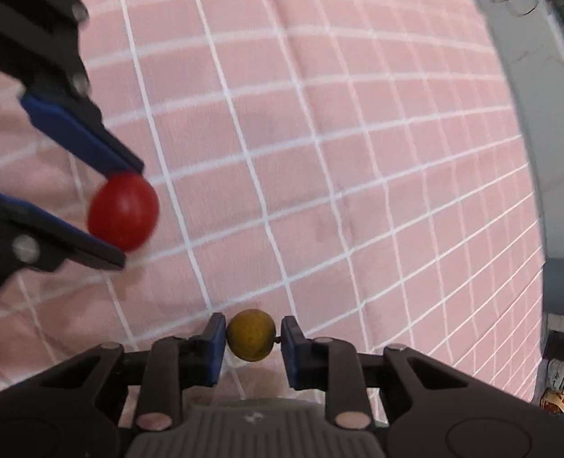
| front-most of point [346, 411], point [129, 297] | point [346, 411] |
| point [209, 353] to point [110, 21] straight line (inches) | 8 |
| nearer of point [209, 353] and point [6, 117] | point [209, 353] |
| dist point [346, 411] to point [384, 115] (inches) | 9 |
